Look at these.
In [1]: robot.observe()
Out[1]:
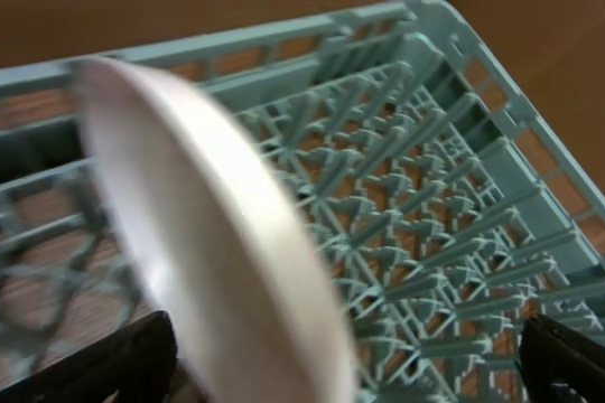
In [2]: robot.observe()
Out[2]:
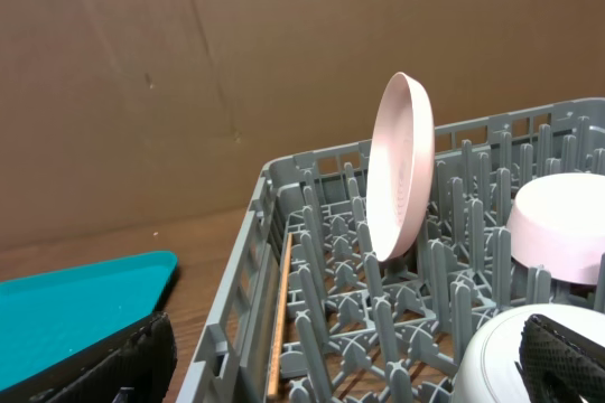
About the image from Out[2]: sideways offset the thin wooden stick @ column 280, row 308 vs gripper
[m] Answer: left: 0.064 metres
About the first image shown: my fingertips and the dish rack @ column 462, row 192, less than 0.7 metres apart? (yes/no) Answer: yes
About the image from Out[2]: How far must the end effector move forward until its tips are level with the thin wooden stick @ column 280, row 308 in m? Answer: 0.202 metres
